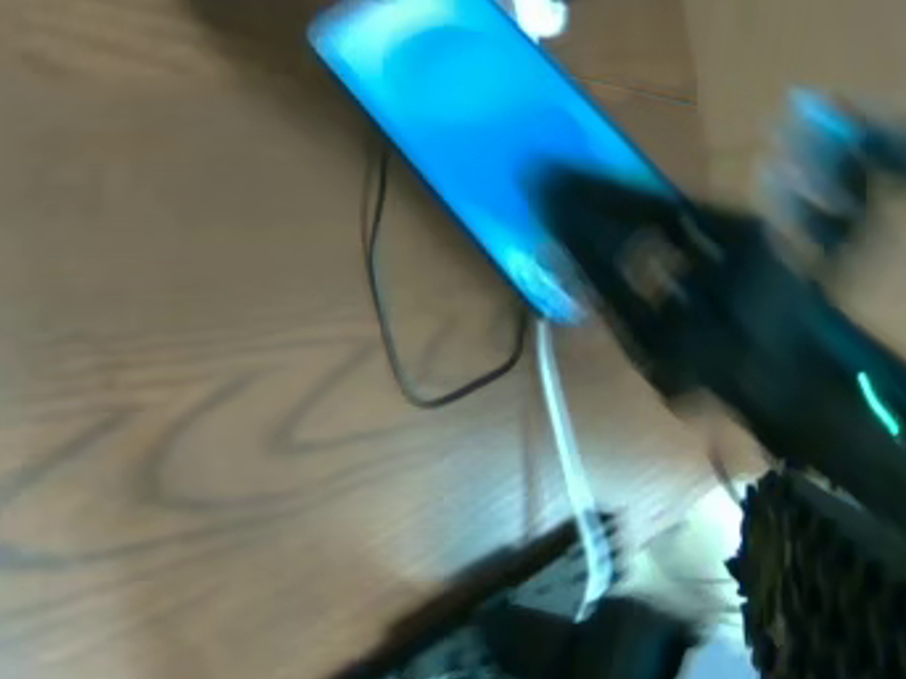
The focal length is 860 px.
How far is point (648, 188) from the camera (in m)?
0.332
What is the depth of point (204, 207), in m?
0.515
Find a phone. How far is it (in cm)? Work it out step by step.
Pixel: (492, 120)
Edge pixels: (430, 187), (557, 67)
Span in pixels = sqrt((557 - 430)**2 + (187 - 67)**2) = 175 px
Physical span ~ 7.2 cm
Depth = focal length * physical span / span in pixels = 860 * 7.2 / 175 = 35.4 cm
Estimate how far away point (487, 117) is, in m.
0.357
